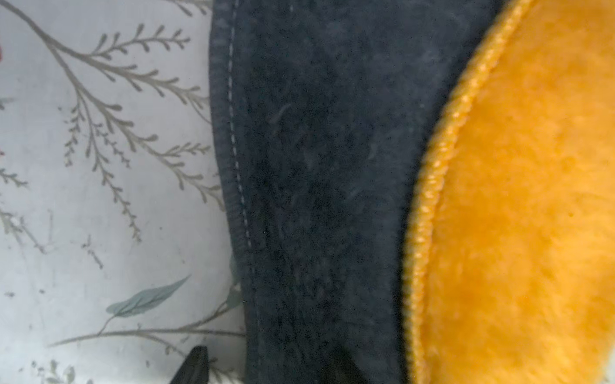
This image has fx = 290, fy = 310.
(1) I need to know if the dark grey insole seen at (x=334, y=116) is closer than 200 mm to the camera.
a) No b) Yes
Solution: b
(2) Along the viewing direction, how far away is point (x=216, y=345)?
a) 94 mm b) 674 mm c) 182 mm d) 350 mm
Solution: a
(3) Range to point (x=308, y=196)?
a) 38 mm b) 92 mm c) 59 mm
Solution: b
